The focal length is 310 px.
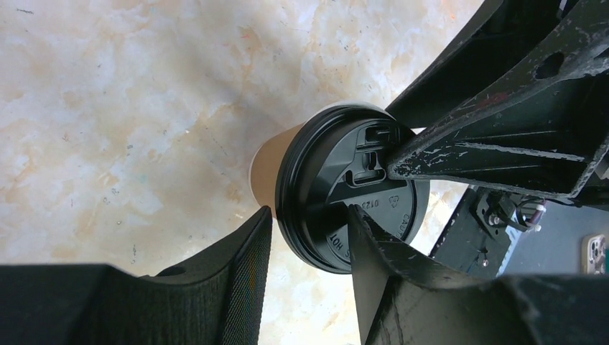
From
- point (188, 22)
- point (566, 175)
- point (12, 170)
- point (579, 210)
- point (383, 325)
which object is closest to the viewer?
point (383, 325)

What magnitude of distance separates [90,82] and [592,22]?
0.23 m

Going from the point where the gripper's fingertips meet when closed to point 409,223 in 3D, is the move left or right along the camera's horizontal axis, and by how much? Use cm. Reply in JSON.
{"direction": "right", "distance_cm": 5.6}

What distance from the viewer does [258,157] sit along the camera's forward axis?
0.732 ft

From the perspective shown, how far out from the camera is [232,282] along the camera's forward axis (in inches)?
2.83

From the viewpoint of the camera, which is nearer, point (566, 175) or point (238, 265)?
point (238, 265)

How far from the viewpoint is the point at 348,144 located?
143mm

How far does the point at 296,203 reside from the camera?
14.4 centimetres

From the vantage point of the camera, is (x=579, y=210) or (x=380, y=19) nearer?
(x=380, y=19)

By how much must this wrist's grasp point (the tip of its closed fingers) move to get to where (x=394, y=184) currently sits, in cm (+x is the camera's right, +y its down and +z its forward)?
(4.5, -1.3, 1.4)

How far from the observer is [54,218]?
17.2 cm

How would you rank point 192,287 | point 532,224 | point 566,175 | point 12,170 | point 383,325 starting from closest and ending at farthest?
point 192,287, point 383,325, point 566,175, point 12,170, point 532,224

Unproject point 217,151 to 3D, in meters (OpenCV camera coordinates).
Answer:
(-0.064, -0.015, 0.218)

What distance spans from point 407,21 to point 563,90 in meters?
0.23

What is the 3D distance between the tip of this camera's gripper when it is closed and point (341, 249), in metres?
0.03

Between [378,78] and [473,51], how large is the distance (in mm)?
150

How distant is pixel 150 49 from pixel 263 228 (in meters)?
0.15

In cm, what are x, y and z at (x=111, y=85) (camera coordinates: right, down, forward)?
(-11.9, -5.2, 18.4)

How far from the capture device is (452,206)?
1.165 feet

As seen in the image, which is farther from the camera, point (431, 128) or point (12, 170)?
point (12, 170)

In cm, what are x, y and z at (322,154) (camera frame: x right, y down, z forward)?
(0.6, -0.8, 14.1)

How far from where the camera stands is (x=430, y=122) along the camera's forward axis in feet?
0.59

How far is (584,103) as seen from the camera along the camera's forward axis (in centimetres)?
11.7

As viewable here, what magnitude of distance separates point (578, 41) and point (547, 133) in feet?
0.15

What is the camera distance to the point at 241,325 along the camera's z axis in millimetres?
80

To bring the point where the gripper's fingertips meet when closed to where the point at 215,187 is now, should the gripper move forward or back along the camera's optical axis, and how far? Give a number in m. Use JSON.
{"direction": "forward", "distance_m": 0.068}

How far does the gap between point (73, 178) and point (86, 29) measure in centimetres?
8.7
